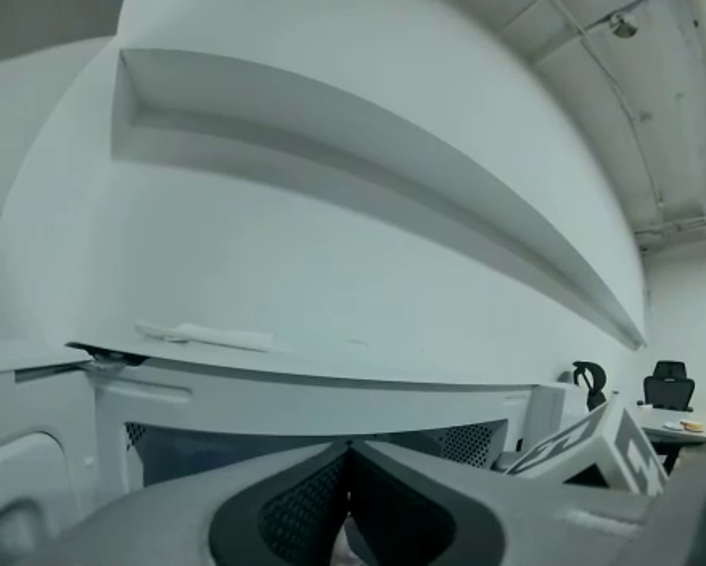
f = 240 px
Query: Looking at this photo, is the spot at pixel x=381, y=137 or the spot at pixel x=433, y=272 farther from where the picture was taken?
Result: The spot at pixel x=433, y=272.
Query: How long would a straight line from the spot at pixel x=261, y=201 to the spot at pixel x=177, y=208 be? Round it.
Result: 6 inches.
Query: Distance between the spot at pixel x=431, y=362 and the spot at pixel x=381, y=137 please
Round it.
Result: 22 inches.
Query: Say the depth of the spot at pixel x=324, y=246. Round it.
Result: 20 inches.
